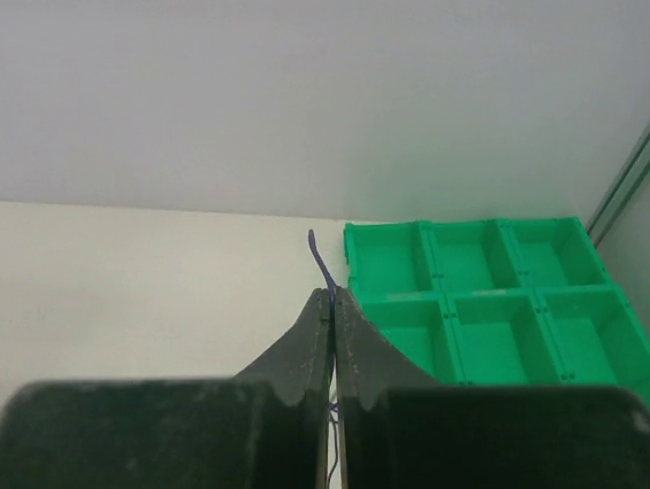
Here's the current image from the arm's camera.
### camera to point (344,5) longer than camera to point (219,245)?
No.

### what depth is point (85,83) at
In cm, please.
64.0

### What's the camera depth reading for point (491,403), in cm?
3.2

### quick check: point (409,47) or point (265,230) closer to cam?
point (409,47)

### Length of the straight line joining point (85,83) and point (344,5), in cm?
38.5

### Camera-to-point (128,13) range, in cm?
56.0

